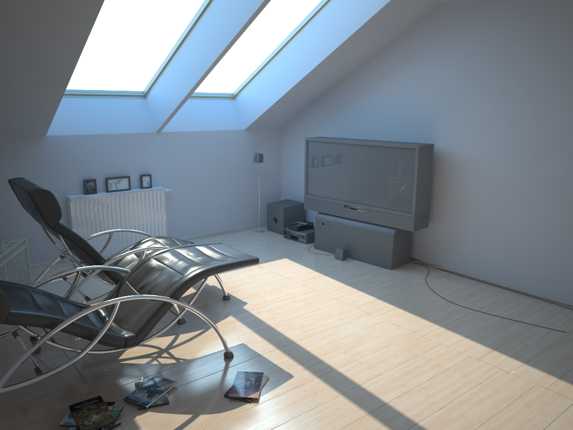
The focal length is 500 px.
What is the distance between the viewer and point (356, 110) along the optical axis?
645cm

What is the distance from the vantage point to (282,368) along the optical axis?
3587 millimetres

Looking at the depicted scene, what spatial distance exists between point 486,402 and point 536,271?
2.18 meters

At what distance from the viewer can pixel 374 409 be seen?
3.10 m

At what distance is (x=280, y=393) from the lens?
3.27 m

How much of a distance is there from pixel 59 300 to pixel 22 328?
0.67 meters

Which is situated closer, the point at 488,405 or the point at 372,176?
the point at 488,405

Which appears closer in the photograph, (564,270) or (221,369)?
(221,369)

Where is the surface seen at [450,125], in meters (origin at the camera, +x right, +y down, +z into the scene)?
(1.79, -0.98, 5.43)

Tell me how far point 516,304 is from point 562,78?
2127 mm

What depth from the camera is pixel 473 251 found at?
5.41 meters

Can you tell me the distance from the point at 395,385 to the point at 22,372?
103 inches

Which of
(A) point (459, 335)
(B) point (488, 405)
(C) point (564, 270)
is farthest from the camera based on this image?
(C) point (564, 270)

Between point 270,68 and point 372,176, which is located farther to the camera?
point 270,68

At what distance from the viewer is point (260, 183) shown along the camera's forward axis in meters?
7.63

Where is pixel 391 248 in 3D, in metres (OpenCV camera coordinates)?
(1.21, 0.38, 5.70)

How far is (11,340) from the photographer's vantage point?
13.1ft

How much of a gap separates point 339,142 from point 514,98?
2.01 m

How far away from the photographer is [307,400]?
319 centimetres

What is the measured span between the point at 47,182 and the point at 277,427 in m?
4.19

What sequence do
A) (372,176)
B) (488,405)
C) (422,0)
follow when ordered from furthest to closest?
(372,176) > (422,0) > (488,405)

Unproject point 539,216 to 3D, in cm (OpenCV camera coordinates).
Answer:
(245, 2, 481)

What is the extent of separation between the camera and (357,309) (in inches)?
182
